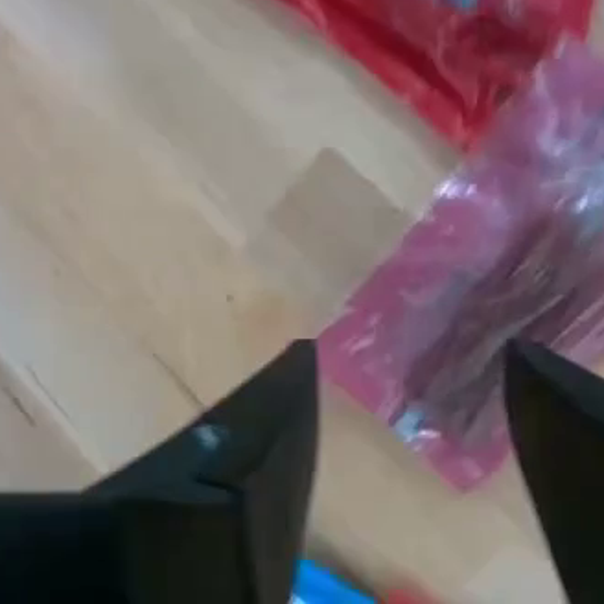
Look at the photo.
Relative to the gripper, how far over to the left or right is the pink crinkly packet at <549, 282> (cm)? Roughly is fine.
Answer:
4 cm to the right, more or less.
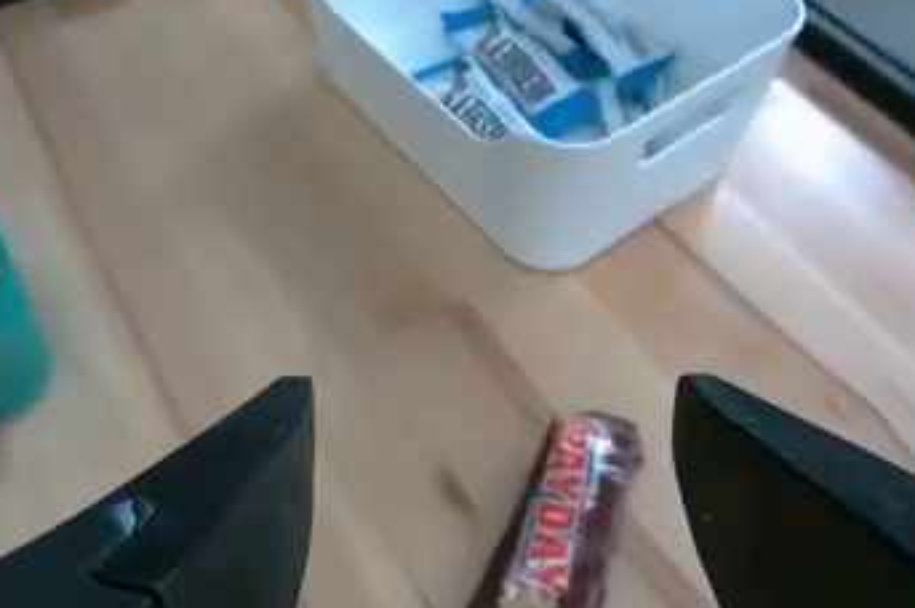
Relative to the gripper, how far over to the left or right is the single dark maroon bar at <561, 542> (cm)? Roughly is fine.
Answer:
3 cm to the right, more or less.
